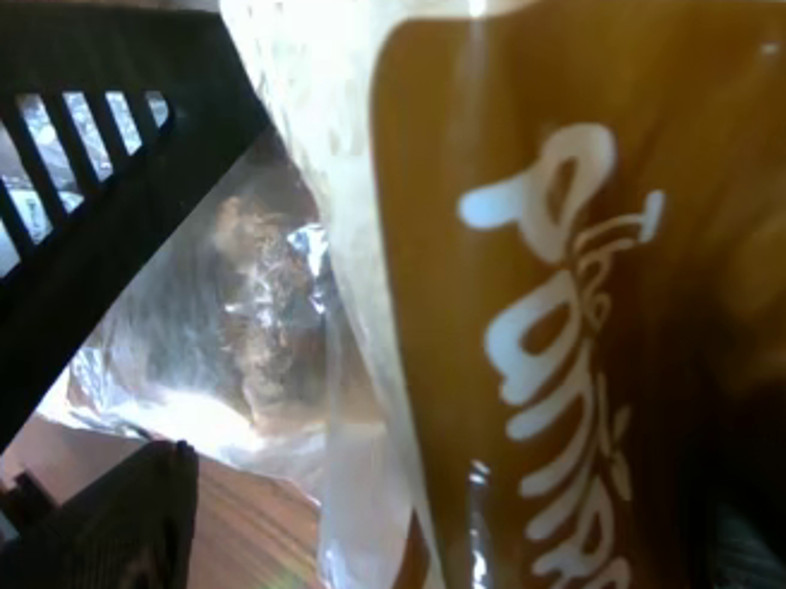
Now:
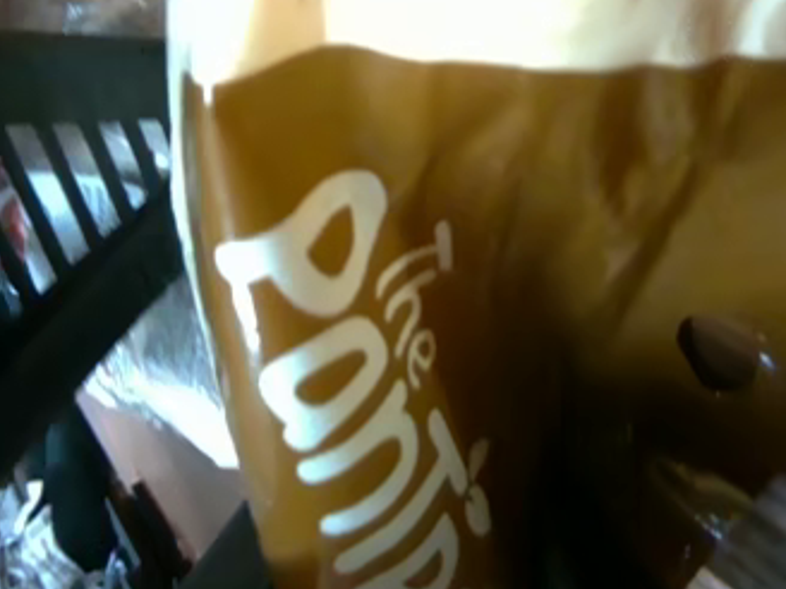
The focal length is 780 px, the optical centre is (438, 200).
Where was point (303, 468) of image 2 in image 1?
moved
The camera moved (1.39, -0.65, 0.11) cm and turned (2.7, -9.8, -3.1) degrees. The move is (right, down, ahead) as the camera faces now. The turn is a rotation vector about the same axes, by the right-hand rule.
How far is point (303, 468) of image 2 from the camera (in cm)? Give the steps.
Match in image 1: it moved, so can't triangulate
Depth by eye ≈ 6.0 cm
